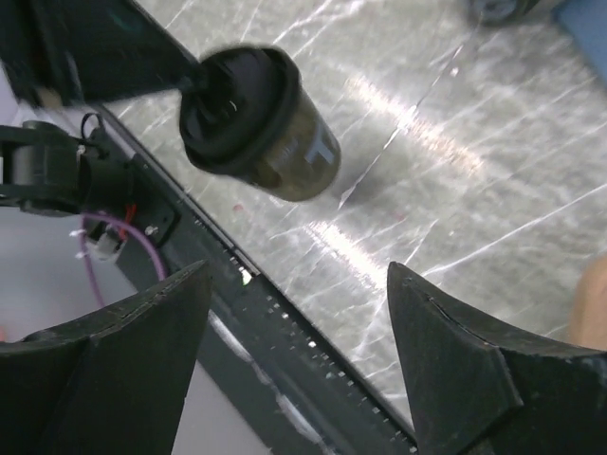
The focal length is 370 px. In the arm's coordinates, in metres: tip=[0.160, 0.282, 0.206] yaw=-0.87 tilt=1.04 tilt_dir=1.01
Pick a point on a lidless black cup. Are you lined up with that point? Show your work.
Lidless black cup: pixel (251, 128)
Where the gripper would land if lowered straight down: (410, 264)
Error right in the image: about -0.048 m
Error up in the image: about 0.077 m
Image right, in the arm's axes = (cos(yaw), sin(yaw)) = (cos(-0.87), sin(-0.87)) = (0.645, -0.764)
Image up, in the arm's axes = (-sin(yaw), cos(yaw)) = (0.764, 0.645)
Move = error right * image right + error up * image up = -0.048 * (0.645, -0.764) + 0.077 * (0.764, 0.645) = (0.028, 0.086) m
Goal = tip + move = (0.160, 0.282) + (0.028, 0.086) = (0.188, 0.368) m
Distance to move = sqrt(0.028^2 + 0.086^2) = 0.090 m
Lined up (within 0.02 m)? 0.090 >= 0.02, so no
